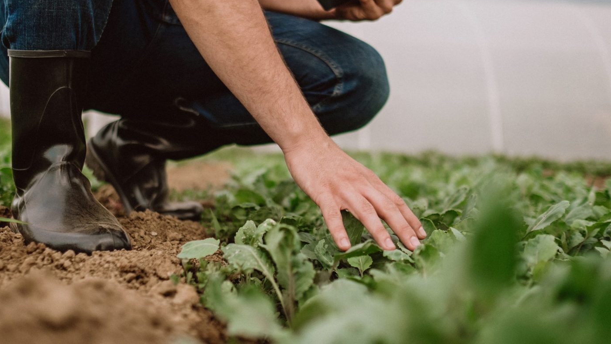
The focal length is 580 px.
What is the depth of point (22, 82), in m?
0.710
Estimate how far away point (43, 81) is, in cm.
71.0
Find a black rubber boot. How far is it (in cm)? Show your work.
Location: (55, 157)
Endpoints: (37, 51), (72, 248)
Size in the image = sqrt((72 - 37)^2 + (248 - 51)^2) = 200 px
Real size: about 24.2 cm
Depth = focal length * real size / size in the image = 580 * 24.2 / 200 = 70.2 cm
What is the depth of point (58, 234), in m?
0.633
